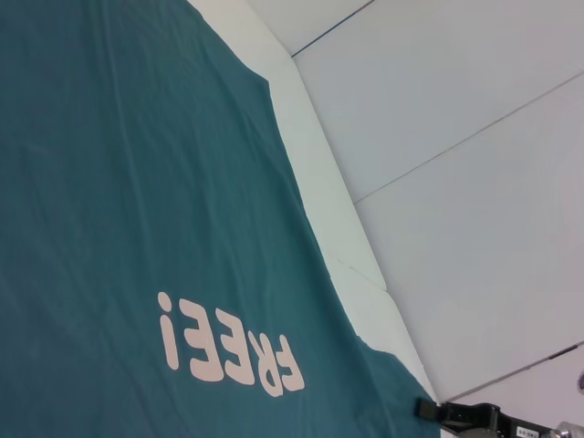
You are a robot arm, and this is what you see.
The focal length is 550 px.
How far is it from the surface at [303, 217] over to the surface at [160, 88] in cm? Leave out the unit.
=> 24.8
At which pixel can you see the shirt, and how far away, in cm? Answer "absent" if you can't see it.
=> [138, 182], 38.4 cm
quick check: the surface at [175, 141] or the surface at [562, 155] closer to cam?
=> surface at [175, 141]
